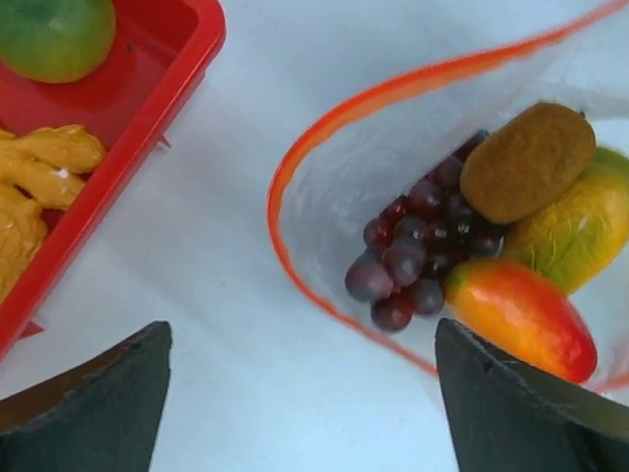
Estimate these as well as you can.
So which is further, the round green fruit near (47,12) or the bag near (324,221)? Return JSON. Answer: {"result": "bag"}
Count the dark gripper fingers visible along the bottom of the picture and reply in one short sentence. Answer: There are two dark gripper fingers.
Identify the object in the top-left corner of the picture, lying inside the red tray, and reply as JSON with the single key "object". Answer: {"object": "round green fruit"}
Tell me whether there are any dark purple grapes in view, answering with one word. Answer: Yes
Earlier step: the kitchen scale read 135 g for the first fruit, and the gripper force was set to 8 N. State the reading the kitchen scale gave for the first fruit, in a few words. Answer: 135 g
